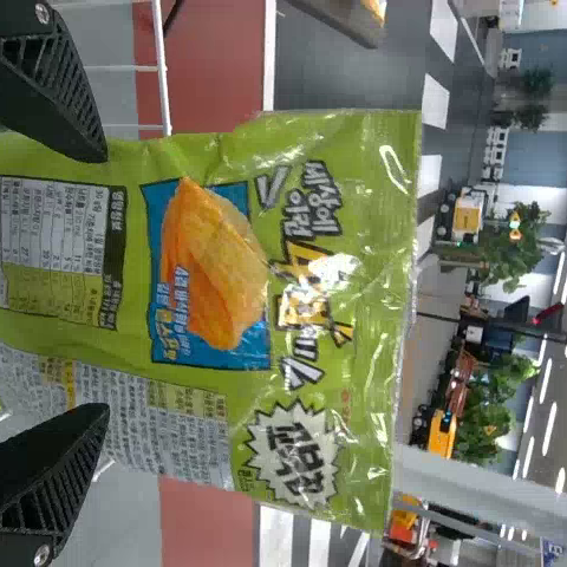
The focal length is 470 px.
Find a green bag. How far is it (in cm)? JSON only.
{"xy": [208, 261], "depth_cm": 16.9}
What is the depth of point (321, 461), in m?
0.184
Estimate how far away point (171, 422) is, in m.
0.190
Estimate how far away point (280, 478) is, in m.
0.189
